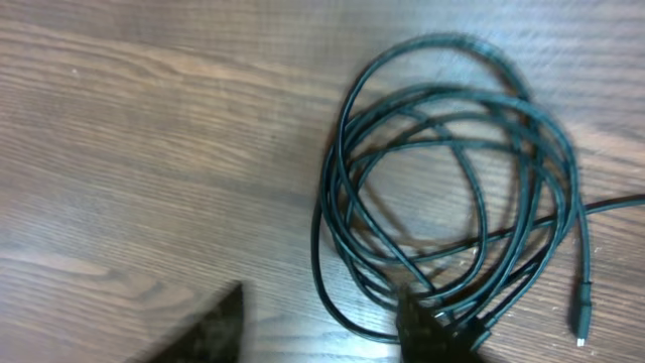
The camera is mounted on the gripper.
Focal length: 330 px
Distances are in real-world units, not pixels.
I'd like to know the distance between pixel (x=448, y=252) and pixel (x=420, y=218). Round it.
around 3 centimeters
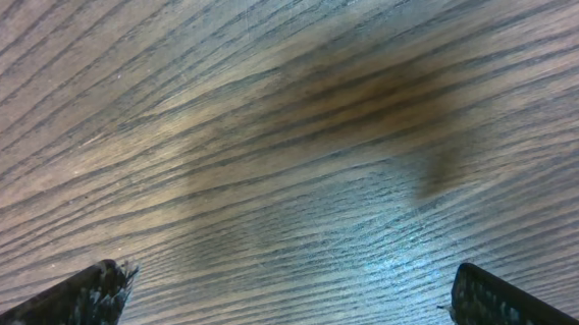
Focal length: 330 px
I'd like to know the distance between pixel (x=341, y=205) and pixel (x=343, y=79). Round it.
around 5 centimeters
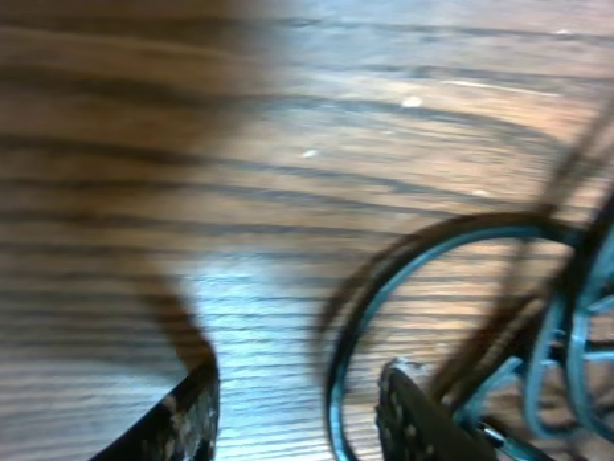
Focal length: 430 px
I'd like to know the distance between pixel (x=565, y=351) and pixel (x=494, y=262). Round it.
around 4 centimeters
